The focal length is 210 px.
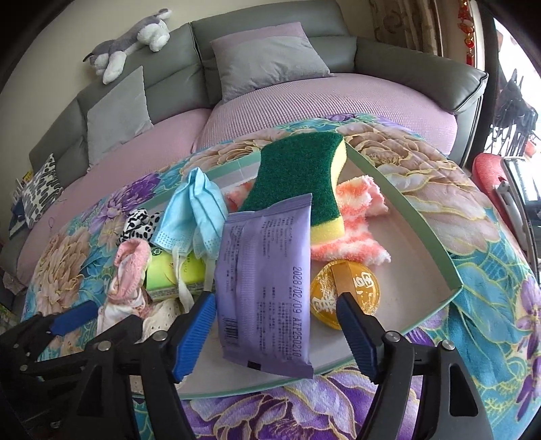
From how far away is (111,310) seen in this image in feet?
0.361

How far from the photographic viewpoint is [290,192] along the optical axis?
0.448ft

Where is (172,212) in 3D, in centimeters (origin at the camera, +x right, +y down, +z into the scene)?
(-8.7, -2.3, 16.3)

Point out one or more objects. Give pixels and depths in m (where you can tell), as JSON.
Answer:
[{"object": "red stool", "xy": [490, 182]}, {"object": "blue face mask", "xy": [196, 209], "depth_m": 0.155}, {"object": "green sponge", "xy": [300, 172], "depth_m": 0.142}, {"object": "orange-striped fluffy cloth", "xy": [355, 216], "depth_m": 0.162}, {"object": "green-rimmed tray", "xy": [422, 220], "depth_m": 0.134}, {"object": "gold foil disc", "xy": [344, 286], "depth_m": 0.130}]

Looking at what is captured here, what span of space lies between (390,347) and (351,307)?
0.102ft

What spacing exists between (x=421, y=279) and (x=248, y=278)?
13.1 centimetres

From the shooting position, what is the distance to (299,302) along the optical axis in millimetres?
100

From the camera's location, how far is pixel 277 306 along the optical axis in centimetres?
10.3

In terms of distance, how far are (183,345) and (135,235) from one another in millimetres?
143

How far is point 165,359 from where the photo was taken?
0.204 feet

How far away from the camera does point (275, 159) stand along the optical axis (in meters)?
0.161

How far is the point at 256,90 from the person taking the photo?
0.577 meters

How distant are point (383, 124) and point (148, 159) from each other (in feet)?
1.769

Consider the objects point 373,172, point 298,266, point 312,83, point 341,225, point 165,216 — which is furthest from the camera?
point 312,83

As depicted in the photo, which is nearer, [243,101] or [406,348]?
[406,348]

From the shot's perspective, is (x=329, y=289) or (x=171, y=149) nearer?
(x=329, y=289)

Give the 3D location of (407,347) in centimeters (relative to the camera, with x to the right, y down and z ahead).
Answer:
(5.2, 4.2, 6.1)

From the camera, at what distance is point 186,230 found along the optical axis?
16.6 cm
